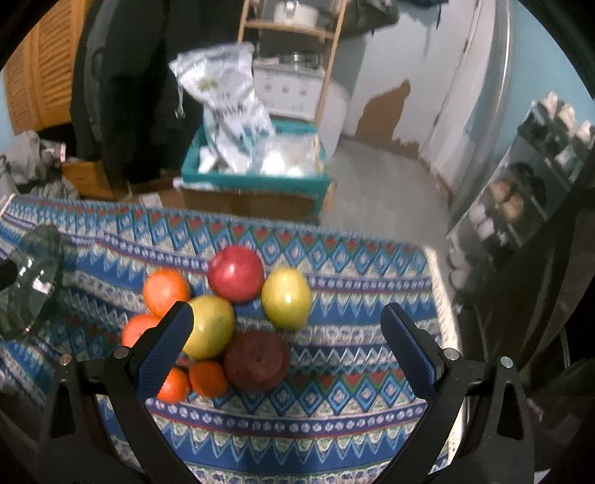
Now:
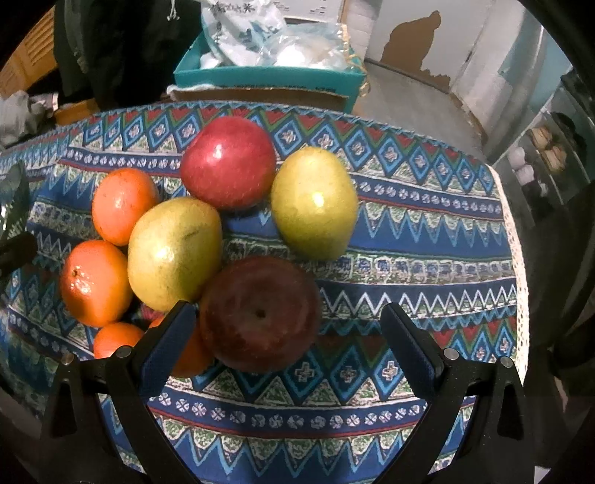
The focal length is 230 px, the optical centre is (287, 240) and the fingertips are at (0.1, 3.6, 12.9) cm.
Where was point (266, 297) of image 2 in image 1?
[261, 351]
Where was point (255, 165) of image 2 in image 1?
[252, 279]
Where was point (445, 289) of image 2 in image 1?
[377, 345]
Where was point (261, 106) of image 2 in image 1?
[253, 224]
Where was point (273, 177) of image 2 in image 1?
[263, 284]
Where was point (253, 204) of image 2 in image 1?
[251, 299]
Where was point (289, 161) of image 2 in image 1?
[271, 275]
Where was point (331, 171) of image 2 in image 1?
[296, 283]
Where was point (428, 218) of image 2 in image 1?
[366, 299]
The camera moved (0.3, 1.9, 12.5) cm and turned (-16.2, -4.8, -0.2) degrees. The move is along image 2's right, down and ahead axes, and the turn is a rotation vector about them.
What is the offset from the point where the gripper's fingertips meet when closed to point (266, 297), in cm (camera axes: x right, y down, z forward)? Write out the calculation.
Match in image 1: (261, 351)
Lens distortion: too large to triangulate
Depth by eye ≈ 11.6 cm
Right of the camera = (x − centre x) × depth / focal length = (266 − 287) × 11.6 / 230 = -1.1 cm
Down from the camera = (y − centre y) × depth / focal length = (297 − 240) × 11.6 / 230 = 2.9 cm
Offset = (right, down, depth) − fingertips = (-1.1, 2.9, 11.6) − (0.1, 3.6, 12.9) = (-1.2, -0.7, -1.3) cm
Between the fingers? maybe
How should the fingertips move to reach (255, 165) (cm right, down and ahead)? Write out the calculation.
Match in image 1: (252, 279)
Lens distortion: too large to triangulate
Depth by eye ≈ 14.3 cm
Right of the camera ≈ -2.1 cm
Down from the camera ≈ -4.9 cm
Offset = (right, down, depth) − fingertips = (-2.1, -4.9, 14.3) − (0.1, 3.6, 12.9) = (-2.2, -8.5, 1.4) cm
Between the fingers? no
